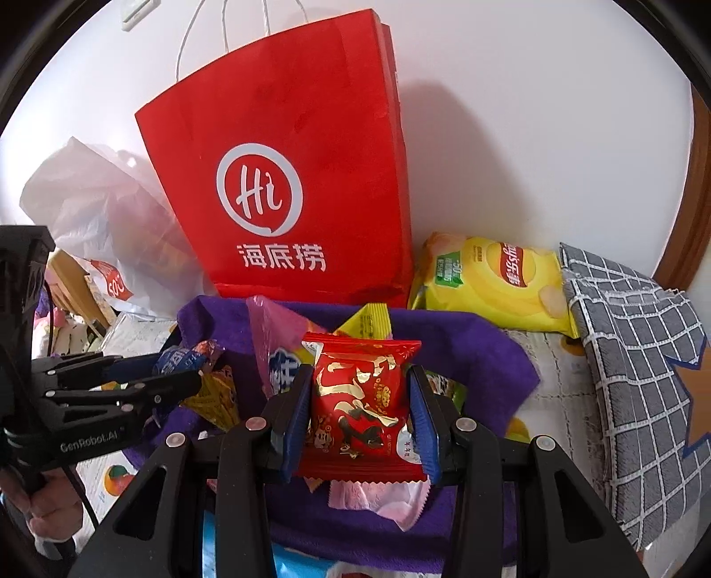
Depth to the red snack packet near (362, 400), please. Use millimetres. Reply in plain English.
Depth: 99 mm.

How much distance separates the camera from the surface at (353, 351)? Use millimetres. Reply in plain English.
I'd say 111 mm.

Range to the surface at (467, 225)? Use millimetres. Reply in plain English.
308 mm.

